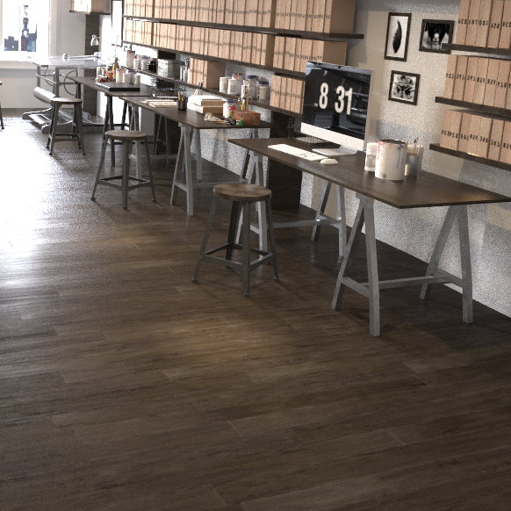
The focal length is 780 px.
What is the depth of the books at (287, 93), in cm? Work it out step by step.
Endpoints: (290, 77), (284, 109)
Actual size ≈ 23.2 cm
Apparent size = sqrt((290 - 284)^2 + (109 - 77)^2) = 33 px
Distance = focal length * actual size / apparent size = 780 * 23.2 / 33 = 548.4 cm
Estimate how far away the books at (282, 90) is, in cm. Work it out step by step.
Endpoints: (282, 76), (279, 107)
Actual size ≈ 22.8 cm
Apparent size = sqrt((282 - 279)^2 + (107 - 76)^2) = 31 px
Distance = focal length * actual size / apparent size = 780 * 22.8 / 31 = 573.7 cm
